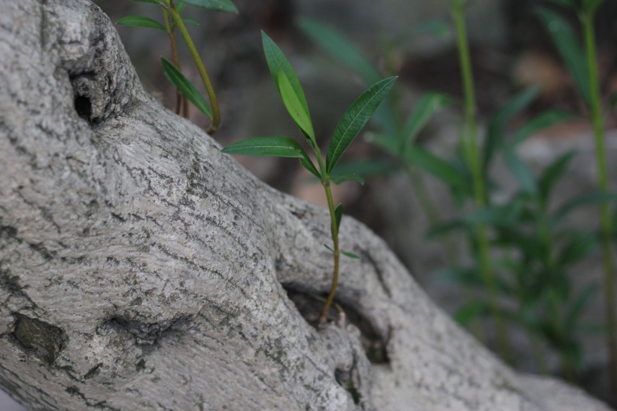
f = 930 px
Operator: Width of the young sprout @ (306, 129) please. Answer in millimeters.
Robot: 76
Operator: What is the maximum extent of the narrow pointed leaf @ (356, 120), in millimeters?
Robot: 47
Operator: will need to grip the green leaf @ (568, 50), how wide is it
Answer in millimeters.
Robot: 15
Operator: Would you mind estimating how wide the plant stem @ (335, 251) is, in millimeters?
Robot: 3
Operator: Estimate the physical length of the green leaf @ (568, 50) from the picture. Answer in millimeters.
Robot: 72
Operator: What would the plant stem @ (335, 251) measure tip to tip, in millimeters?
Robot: 62
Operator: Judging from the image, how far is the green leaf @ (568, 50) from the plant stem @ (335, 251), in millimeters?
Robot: 306
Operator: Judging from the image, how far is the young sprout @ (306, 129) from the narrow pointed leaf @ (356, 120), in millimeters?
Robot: 22
